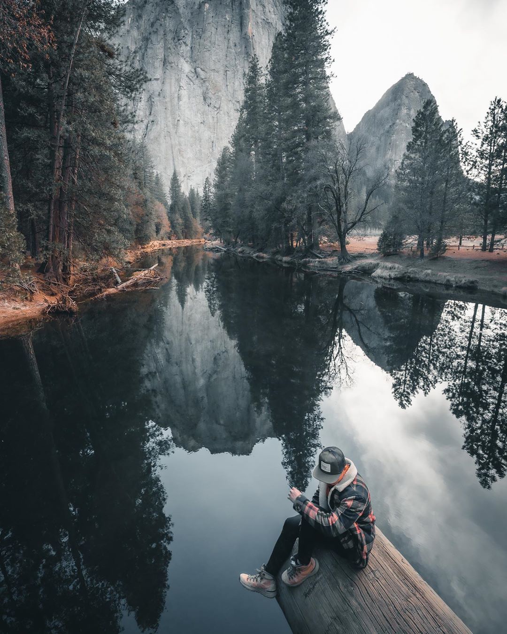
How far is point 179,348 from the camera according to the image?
9.89 m

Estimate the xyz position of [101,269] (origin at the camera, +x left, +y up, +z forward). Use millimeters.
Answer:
(10392, 3267, 20891)

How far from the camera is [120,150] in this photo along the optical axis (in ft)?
54.0

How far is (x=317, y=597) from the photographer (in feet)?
8.53

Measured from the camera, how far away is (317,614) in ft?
8.25

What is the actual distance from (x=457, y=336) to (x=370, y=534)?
10171mm

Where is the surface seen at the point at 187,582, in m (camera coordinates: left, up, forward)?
(0.69, -2.79, 3.22)

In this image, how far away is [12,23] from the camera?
8.34 metres

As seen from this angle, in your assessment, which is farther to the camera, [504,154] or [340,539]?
[504,154]

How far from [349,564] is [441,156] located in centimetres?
3274

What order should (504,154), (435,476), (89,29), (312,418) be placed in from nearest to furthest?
(435,476), (312,418), (89,29), (504,154)

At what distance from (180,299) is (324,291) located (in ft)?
28.3

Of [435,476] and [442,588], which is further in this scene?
[435,476]

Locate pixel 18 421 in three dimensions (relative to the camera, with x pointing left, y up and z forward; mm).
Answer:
(4607, -2039, 5992)

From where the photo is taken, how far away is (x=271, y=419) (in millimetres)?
6172

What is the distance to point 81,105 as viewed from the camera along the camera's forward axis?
14.6 meters

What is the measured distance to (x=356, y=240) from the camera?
50469 millimetres

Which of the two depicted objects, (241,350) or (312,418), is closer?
(312,418)

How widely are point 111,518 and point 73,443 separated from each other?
6.65 feet

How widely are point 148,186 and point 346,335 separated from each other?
189 feet

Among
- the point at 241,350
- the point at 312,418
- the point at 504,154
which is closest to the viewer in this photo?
the point at 312,418

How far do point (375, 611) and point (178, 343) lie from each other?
888cm

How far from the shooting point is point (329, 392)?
734cm
